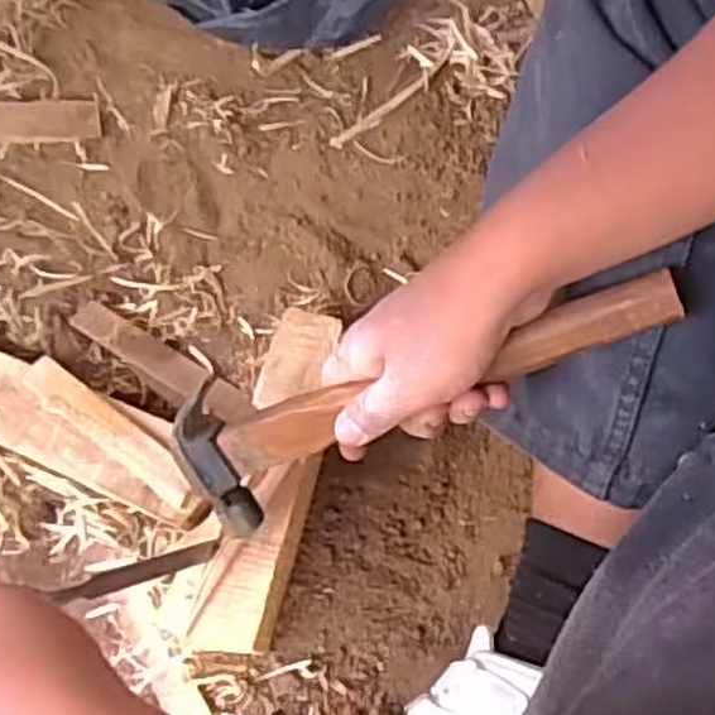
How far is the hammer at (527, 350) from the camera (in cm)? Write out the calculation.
Edges: (205, 499), (667, 269)
Physical size parallel to the image plane ≈ 26.6 cm
Size in the image = sqrt((667 - 205)^2 + (499 - 269)^2) = 516 px
Focal length ≈ 900 px
Distance from the camera = focal length * physical size / size in the image = 900 * 26.6 / 516 = 46.4 cm
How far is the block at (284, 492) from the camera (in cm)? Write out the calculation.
Edges: (319, 314), (222, 652)
Physical size parallel to the image plane ≈ 21.6 cm
Size in the image = sqrt((319 - 222)^2 + (652 - 314)^2) = 352 px
Distance from the camera = focal length * physical size / size in the image = 900 * 21.6 / 352 = 55.2 cm
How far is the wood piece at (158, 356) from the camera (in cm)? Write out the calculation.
Edges: (73, 314), (239, 418)
Physical size parallel to the image plane ≈ 12.9 cm
Size in the image = sqrt((239 - 73)^2 + (418 - 314)^2) = 196 px
Distance from the camera = focal length * physical size / size in the image = 900 * 12.9 / 196 = 59.2 cm
